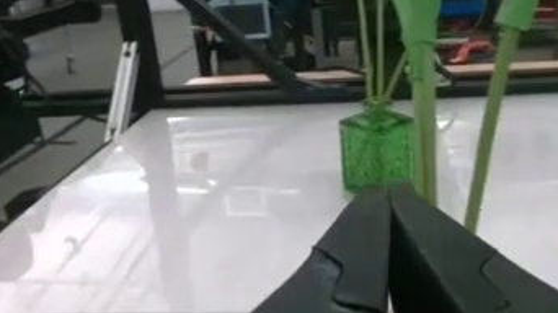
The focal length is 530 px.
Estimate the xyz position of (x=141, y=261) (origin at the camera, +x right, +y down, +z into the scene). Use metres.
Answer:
(-0.107, 0.082, 0.439)

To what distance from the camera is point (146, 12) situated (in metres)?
0.763

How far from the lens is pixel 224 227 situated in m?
0.474

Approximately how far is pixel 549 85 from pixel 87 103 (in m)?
0.686

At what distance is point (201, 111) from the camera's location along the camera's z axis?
77.7 centimetres

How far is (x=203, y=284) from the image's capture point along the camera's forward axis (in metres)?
0.402

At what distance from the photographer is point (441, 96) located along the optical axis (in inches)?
28.65

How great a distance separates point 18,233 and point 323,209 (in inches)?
10.73

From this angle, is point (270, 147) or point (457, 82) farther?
point (457, 82)

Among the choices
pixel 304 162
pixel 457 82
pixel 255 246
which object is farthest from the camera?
pixel 457 82

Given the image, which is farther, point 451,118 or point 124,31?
point 124,31

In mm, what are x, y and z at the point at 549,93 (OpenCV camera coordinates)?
(381, -88, 701)

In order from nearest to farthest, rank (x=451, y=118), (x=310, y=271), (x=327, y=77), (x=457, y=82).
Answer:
(x=310, y=271) < (x=451, y=118) < (x=457, y=82) < (x=327, y=77)

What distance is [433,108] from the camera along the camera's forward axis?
20.3 cm

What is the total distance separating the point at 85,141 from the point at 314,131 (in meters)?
0.349

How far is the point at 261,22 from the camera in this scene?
2708 mm

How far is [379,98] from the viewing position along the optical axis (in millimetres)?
457

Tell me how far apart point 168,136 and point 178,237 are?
25.6 cm

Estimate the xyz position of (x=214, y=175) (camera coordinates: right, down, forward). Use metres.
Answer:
(-0.067, 0.019, 0.576)

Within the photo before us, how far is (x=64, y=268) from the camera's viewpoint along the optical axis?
44.2 centimetres

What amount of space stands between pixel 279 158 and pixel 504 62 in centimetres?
44.6

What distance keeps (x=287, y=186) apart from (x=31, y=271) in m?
0.229

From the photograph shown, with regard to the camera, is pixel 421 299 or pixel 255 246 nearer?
pixel 421 299
